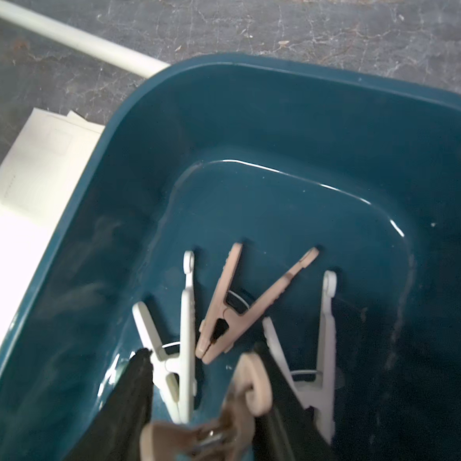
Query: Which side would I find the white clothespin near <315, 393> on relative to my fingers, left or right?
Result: right
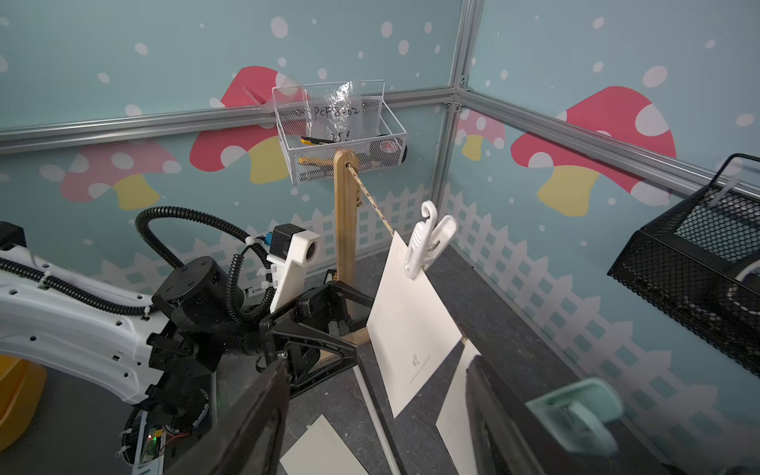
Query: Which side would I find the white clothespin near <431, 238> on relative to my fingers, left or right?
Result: right
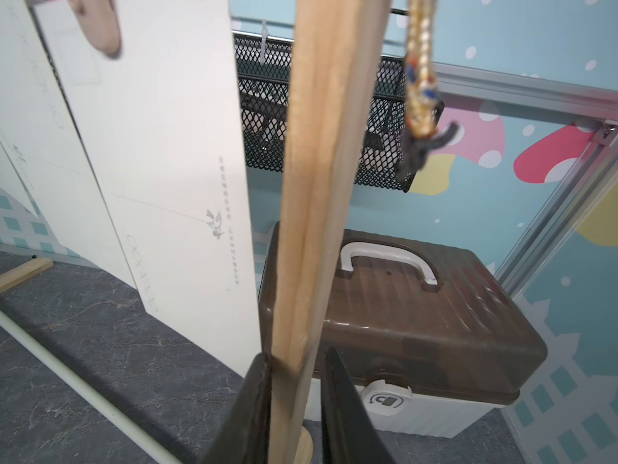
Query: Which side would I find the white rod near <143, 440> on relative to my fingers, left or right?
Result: left
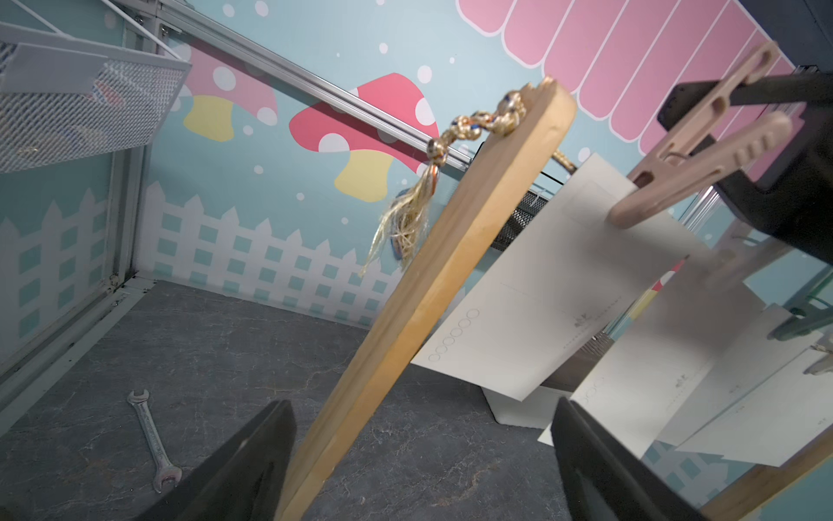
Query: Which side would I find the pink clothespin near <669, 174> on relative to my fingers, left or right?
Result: right
